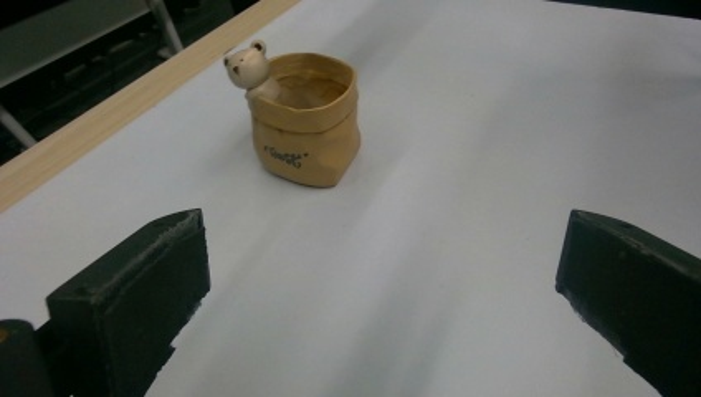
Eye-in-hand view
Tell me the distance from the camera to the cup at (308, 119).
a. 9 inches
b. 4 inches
a. 9 inches
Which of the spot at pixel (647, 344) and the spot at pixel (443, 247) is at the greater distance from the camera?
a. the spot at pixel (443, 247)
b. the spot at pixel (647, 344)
a. the spot at pixel (443, 247)
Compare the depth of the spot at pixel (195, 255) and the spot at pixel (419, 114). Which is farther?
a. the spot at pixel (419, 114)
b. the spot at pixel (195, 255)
a. the spot at pixel (419, 114)
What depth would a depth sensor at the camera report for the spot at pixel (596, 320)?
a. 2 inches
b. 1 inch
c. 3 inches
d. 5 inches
c. 3 inches
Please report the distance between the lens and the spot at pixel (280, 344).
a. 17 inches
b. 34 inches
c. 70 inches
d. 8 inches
d. 8 inches
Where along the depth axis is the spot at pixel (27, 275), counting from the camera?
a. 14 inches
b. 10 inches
b. 10 inches
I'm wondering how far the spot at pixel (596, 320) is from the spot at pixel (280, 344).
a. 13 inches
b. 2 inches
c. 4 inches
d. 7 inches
d. 7 inches
